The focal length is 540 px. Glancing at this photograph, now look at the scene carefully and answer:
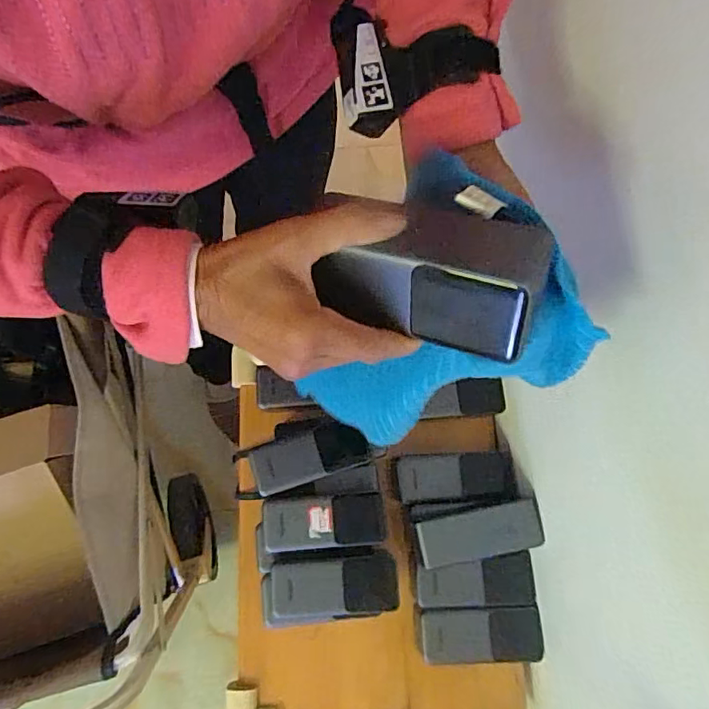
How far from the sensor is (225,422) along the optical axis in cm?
112.8

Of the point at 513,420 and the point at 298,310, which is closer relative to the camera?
the point at 298,310

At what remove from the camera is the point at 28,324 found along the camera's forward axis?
31.48 inches

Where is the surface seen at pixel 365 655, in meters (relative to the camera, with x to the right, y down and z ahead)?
(0.011, 0.354, 0.665)

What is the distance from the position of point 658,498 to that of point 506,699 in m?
0.38

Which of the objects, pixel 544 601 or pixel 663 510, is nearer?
pixel 663 510

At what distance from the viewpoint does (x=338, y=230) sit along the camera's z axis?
25.8cm

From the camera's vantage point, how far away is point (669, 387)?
0.38m

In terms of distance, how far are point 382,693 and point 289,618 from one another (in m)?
0.16

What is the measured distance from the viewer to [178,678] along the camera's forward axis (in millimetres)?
1036

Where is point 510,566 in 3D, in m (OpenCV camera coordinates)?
(0.174, 0.238, 0.640)

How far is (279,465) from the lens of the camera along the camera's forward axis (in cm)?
59.6

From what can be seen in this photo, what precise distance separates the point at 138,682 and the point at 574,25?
2.406ft

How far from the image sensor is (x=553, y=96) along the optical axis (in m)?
0.47

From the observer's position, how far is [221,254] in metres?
0.27

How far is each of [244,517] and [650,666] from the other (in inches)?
17.50

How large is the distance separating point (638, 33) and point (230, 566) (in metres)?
1.06

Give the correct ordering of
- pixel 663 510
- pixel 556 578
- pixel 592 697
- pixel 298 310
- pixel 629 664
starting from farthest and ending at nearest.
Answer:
1. pixel 556 578
2. pixel 592 697
3. pixel 629 664
4. pixel 663 510
5. pixel 298 310

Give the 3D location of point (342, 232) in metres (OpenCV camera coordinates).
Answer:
(-0.006, -0.059, 0.258)

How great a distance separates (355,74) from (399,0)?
53 millimetres

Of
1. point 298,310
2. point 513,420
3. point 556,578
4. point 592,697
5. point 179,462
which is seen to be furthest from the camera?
point 179,462

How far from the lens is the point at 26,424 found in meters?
0.67

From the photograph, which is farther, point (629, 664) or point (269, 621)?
point (269, 621)
